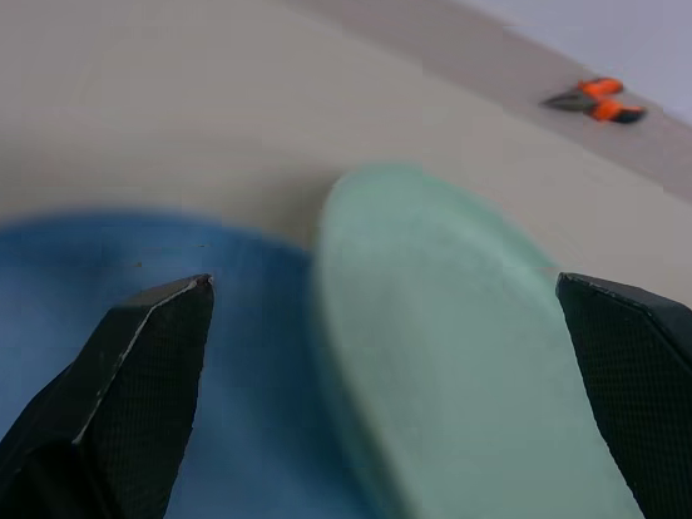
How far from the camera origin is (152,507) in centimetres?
7.0

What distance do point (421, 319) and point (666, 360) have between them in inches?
5.38

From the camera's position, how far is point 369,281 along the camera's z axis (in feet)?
0.67

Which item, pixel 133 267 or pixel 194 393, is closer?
pixel 194 393

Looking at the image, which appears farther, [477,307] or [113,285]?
[477,307]

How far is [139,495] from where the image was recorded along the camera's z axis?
6.7 centimetres

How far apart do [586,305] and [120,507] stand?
0.08 metres

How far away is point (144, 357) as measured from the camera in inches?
2.75

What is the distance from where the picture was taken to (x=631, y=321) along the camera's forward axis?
0.08 m

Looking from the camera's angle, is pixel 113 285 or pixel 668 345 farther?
pixel 113 285

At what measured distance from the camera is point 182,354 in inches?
3.27

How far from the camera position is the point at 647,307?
0.248 ft

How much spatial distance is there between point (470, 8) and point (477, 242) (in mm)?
382

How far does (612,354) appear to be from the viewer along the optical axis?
83 millimetres

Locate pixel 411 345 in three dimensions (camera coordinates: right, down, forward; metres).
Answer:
(0.025, 0.033, 0.191)

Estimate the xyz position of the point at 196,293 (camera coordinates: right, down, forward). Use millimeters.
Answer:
(-27, 6, 90)

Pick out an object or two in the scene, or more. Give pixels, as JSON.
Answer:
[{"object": "blue plate", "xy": [55, 286]}]

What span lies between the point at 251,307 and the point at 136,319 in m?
0.10
